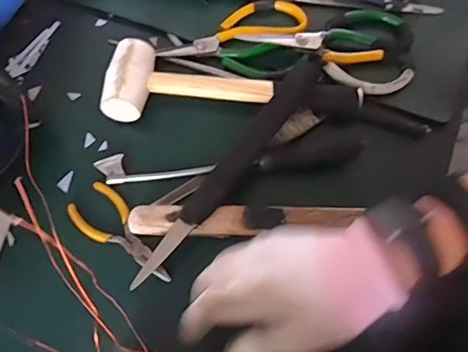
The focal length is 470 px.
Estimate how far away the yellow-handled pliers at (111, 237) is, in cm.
44.8
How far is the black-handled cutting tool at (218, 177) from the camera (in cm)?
44.9
